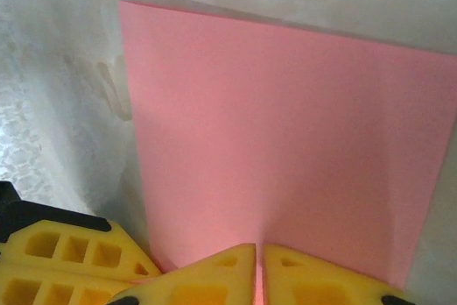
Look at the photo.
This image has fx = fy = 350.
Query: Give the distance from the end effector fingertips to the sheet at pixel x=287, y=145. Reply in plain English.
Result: Approximately 37 mm.
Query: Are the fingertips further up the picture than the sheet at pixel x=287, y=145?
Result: No.
